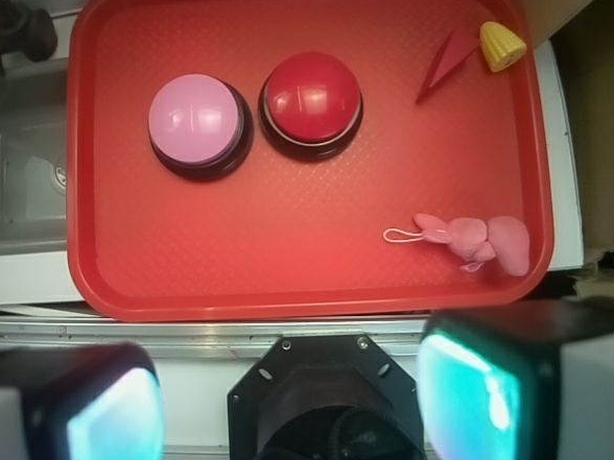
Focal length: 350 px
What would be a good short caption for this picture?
Buttons and small toys on a tray
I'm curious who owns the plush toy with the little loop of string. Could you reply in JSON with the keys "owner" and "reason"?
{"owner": null, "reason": "The photo doesn't show who the plush toy belongs to."}
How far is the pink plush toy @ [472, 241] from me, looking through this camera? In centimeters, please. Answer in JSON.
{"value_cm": 28.4}
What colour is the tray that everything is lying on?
Red
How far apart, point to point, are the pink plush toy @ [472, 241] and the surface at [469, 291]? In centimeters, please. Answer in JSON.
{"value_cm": 4.6}
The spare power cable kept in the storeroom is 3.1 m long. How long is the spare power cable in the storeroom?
The spare power cable is 3.1 m long.
